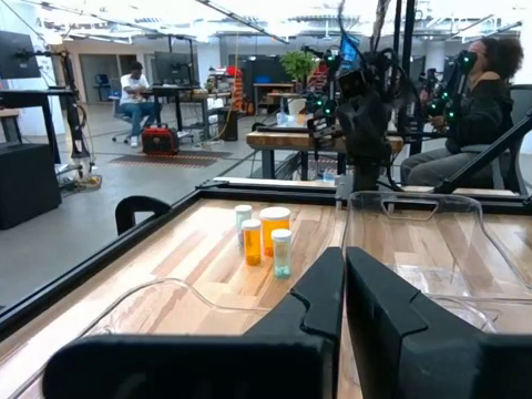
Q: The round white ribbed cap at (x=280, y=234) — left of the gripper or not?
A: Yes.
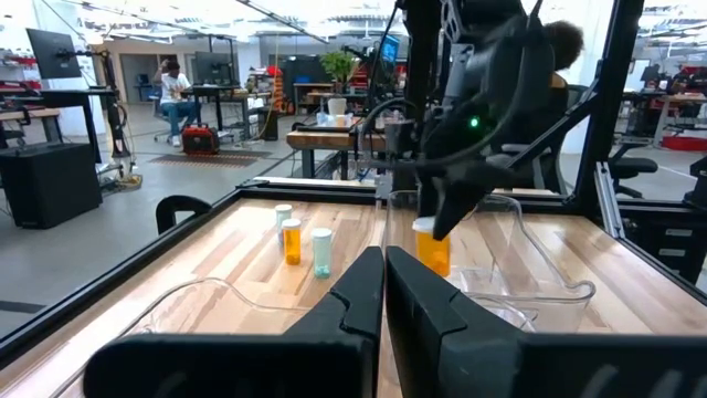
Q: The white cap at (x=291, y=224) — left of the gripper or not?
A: Yes.
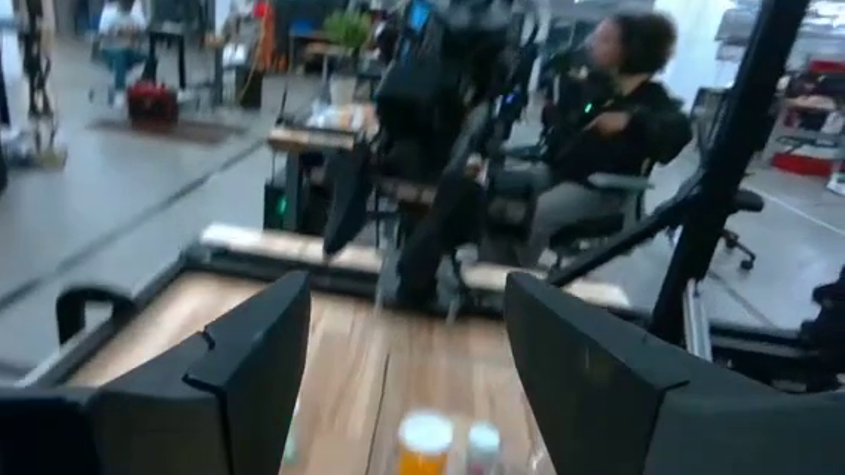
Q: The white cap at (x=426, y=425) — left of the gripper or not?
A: No.
